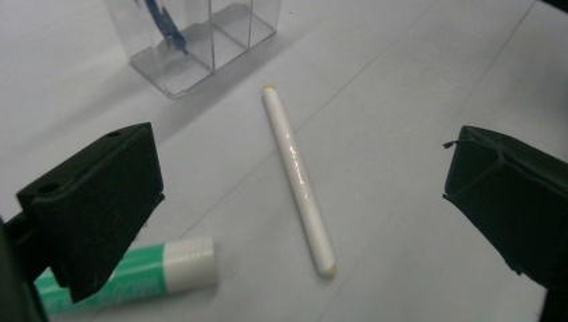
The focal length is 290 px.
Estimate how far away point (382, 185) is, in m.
0.210
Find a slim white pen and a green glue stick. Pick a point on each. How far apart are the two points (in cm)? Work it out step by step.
Slim white pen: pixel (316, 232), depth ≈ 18.0 cm
Green glue stick: pixel (170, 267), depth ≈ 14.3 cm
Difference across the image ≈ 7.7 cm
Depth difference = 18.0 - 14.3 = 3.7 cm
Straight-line distance = √(difference across the image² + depth difference²) = √(7.7² + 3.7²) = 8.5 cm
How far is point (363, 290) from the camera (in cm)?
17.2
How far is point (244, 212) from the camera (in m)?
0.186
